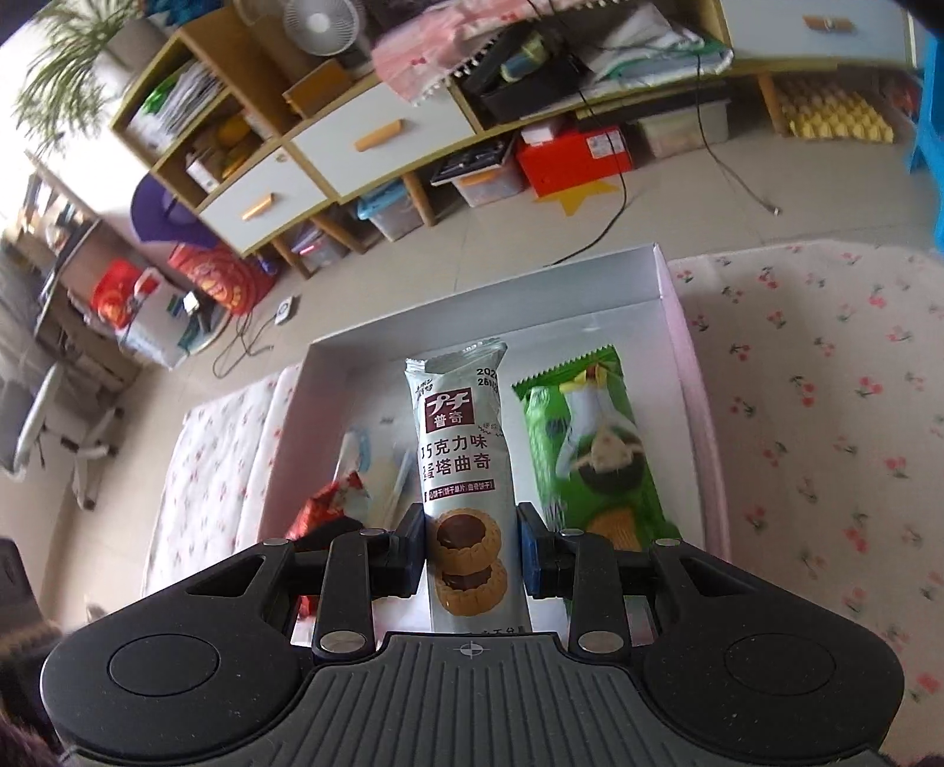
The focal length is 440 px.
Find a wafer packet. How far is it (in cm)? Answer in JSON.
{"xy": [590, 449], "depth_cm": 17.7}
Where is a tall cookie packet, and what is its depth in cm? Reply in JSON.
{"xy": [464, 449], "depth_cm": 13.4}
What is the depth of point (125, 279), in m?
1.247
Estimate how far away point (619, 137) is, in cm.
73.2
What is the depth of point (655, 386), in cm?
22.5
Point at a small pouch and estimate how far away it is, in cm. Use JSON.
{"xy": [328, 502], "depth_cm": 22.0}
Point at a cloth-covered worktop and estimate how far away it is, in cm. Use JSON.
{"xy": [826, 413], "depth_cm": 17.0}
